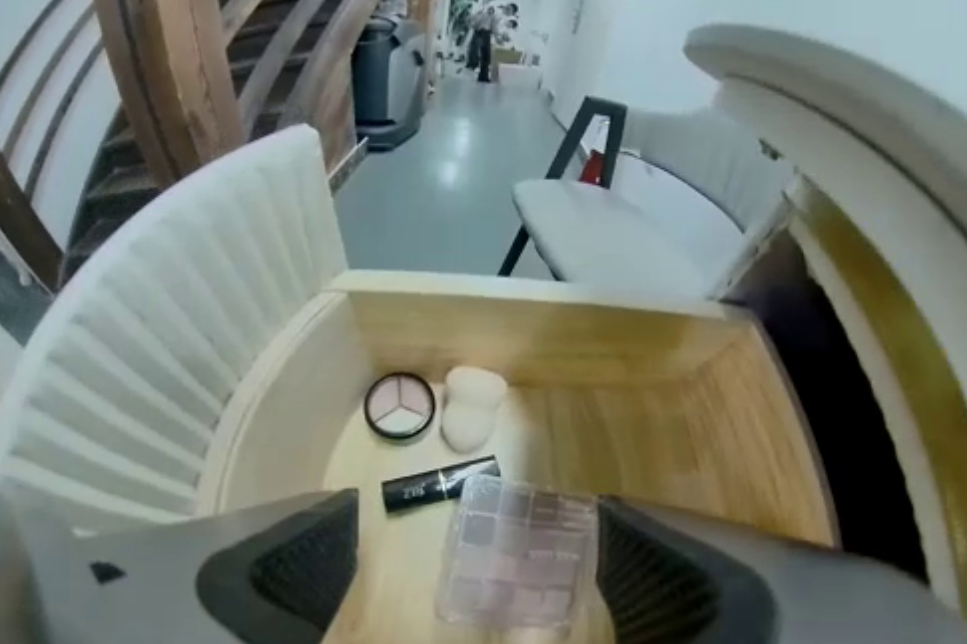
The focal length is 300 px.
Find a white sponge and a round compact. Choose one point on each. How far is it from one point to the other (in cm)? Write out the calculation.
White sponge: at (473, 405), depth ~ 19.1 cm
Round compact: at (401, 405), depth ~ 20.6 cm
Gap in the image plane ~ 5.1 cm
Depth gap = 20.6 - 19.1 = 1.5 cm
Total distance = sqrt(gap in the image plane**2 + depth gap**2) = sqrt(5.1**2 + 1.5**2) = 5.3 cm
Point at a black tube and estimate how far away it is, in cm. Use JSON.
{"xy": [441, 485], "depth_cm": 18.2}
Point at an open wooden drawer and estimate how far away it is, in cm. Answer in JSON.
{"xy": [531, 320], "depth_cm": 16.8}
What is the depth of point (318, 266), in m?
0.132
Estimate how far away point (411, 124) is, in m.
1.617
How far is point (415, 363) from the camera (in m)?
0.205
